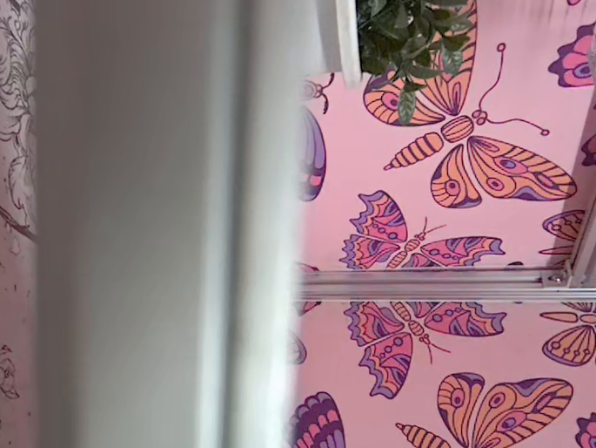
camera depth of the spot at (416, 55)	16.5in
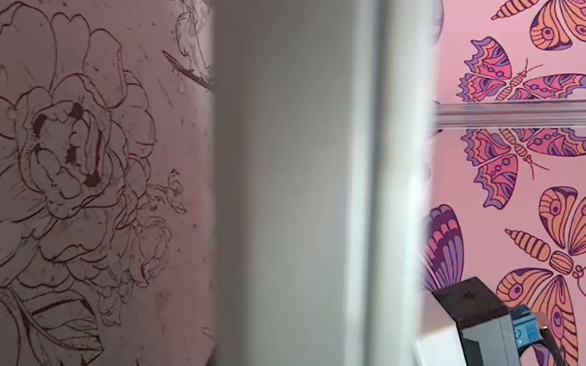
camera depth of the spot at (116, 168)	8.7in
